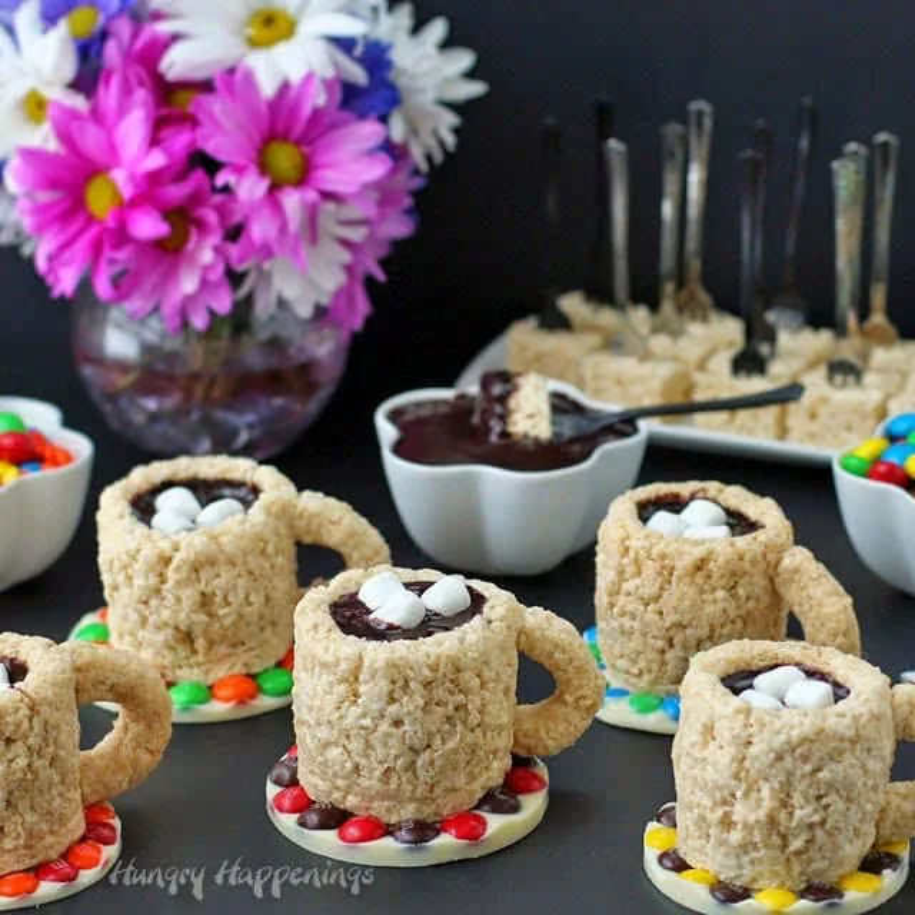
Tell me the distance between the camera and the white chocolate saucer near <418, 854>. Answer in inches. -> 37.6 inches.
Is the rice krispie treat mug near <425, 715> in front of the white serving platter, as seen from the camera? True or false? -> True.
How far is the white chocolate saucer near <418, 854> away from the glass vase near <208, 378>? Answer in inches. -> 11.7 inches.
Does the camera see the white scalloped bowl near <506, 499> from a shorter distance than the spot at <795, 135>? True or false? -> True.
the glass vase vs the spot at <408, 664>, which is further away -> The glass vase.
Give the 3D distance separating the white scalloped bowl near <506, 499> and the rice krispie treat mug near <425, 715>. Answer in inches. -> 7.0 inches.
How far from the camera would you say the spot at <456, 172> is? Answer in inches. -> 53.1 inches.
